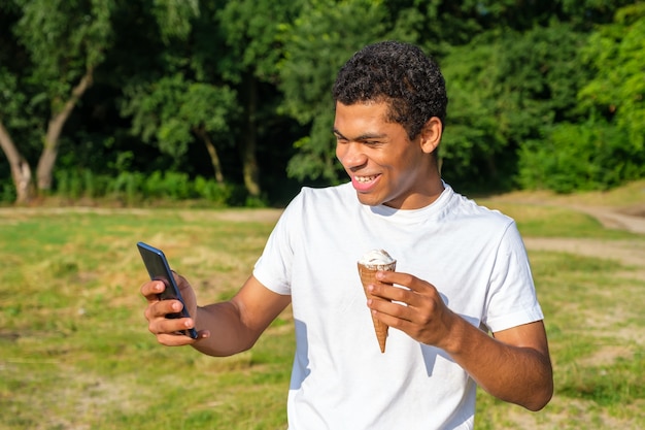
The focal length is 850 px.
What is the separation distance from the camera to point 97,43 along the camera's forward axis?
24875mm

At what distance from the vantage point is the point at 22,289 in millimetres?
10906

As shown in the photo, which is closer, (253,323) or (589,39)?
(253,323)

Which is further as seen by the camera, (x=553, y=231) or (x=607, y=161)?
(x=607, y=161)

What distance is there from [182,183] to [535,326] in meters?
27.3

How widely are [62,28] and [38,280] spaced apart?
14.8 metres

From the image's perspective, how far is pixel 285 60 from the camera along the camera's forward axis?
31453mm

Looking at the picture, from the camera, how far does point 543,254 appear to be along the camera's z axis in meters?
14.2

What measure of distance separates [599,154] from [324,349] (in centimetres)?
2792

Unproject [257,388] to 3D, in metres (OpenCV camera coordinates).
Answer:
(-0.53, 1.39, 6.80)

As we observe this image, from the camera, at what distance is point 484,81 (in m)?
31.5

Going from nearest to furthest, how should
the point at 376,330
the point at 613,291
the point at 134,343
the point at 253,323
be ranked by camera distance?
the point at 376,330
the point at 253,323
the point at 134,343
the point at 613,291

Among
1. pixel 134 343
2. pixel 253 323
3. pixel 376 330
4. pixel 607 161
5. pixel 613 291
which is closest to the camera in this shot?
pixel 376 330

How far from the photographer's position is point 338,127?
228 centimetres

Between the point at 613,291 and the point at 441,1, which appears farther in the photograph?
the point at 441,1

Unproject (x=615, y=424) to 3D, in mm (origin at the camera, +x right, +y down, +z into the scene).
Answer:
(2034, 1451, 5867)

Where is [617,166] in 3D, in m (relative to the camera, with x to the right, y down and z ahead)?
(9.98, -1.64, 28.58)

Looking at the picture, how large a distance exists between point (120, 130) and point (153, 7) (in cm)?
709

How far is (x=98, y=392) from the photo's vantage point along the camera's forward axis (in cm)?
688

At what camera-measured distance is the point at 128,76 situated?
29344mm

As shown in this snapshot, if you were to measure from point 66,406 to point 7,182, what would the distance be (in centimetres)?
2186

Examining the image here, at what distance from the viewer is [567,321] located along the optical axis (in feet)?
29.2

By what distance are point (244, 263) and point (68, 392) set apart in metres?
5.48
